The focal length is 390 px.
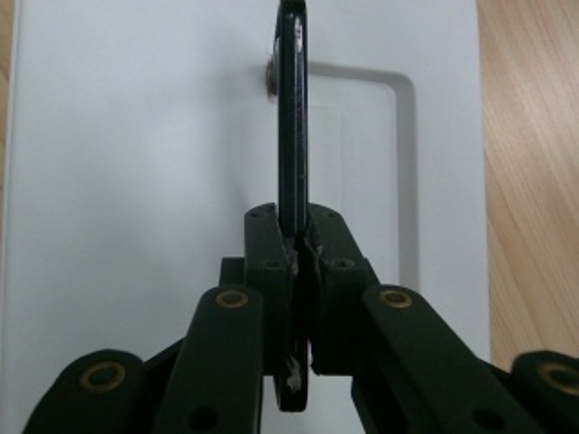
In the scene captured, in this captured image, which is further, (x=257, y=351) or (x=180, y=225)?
(x=180, y=225)

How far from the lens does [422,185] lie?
0.191 metres

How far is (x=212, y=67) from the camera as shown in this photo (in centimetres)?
16.3

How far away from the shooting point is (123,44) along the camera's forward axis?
0.501 feet

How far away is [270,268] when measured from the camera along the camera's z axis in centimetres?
7.9

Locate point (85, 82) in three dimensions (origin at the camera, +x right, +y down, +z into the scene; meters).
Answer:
(-0.080, -0.053, 0.148)

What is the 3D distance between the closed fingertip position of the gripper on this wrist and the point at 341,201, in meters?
0.070

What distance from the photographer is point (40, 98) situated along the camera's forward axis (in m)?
0.143

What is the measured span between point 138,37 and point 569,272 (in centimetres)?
23.7

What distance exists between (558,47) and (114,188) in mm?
235

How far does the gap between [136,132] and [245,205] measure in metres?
0.053

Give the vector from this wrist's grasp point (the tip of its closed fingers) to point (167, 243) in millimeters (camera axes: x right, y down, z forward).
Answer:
(-49, 2, 42)

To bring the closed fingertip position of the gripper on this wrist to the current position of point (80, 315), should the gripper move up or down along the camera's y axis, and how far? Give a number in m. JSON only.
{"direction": "down", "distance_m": 0.029}

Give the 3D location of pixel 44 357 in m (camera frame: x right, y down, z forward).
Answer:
(-0.092, 0.053, 0.139)

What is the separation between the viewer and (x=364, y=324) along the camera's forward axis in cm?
7.4

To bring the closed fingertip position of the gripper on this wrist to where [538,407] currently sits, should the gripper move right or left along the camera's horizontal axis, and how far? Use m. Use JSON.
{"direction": "right", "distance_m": 0.035}

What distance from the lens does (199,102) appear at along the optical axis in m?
0.161

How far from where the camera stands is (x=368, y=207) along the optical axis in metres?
0.182

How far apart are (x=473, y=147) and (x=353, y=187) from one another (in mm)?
68

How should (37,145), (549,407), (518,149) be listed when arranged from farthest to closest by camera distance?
(518,149)
(37,145)
(549,407)

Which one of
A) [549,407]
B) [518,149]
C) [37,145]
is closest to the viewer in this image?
[549,407]

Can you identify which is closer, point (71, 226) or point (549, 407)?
point (549, 407)

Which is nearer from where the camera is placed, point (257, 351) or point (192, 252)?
point (257, 351)

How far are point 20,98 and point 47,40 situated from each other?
2.5 centimetres

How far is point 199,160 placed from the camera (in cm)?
16.0

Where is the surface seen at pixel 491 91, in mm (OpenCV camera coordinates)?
(101, -63, 205)

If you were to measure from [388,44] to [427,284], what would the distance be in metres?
0.114
